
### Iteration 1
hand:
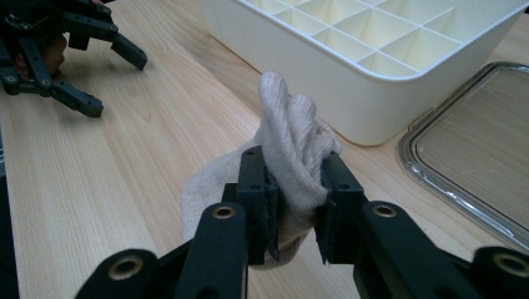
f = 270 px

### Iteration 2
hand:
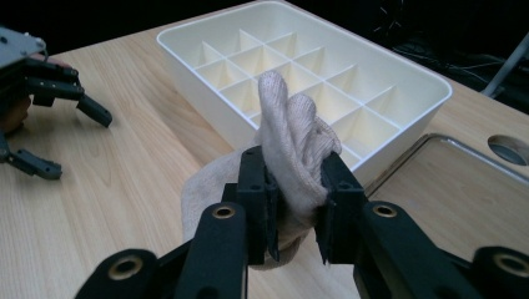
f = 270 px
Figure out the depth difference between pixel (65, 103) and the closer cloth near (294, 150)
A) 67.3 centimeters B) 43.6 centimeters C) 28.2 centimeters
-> C
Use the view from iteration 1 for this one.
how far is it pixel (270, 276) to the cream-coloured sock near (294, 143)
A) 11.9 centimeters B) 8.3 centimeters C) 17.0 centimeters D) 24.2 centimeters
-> A
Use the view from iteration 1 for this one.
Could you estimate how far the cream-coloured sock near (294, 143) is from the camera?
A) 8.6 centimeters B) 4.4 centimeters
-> A
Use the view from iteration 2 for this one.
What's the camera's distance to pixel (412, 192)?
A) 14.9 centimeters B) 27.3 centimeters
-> B
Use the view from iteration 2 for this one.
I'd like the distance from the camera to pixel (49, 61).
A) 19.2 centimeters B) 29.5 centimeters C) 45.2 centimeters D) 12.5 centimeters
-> B
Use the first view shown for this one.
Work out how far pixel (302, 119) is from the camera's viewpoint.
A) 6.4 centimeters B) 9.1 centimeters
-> B
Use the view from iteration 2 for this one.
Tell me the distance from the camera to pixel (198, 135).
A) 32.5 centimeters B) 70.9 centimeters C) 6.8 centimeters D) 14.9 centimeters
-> A
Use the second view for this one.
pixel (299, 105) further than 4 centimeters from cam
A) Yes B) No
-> A
